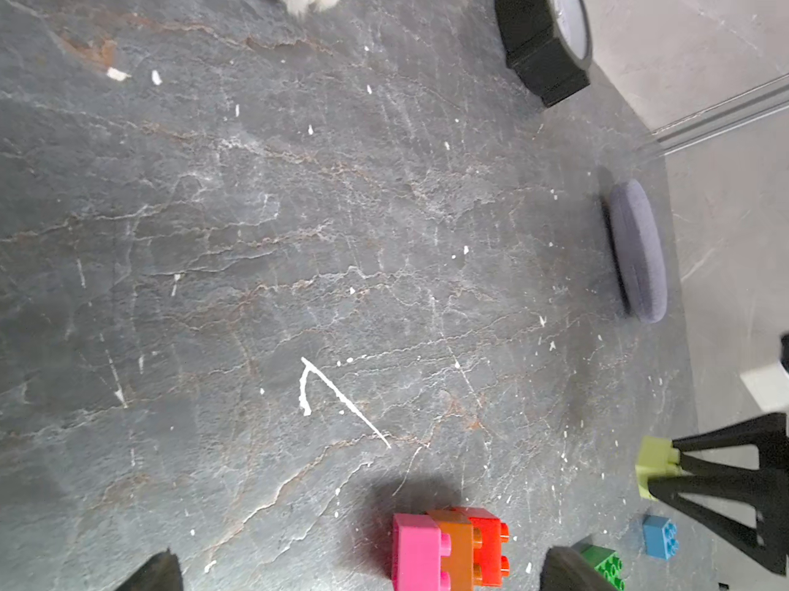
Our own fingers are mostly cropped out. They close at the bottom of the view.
[INFO] gap fingertips the pink brick located at (419, 541): 10 cm.
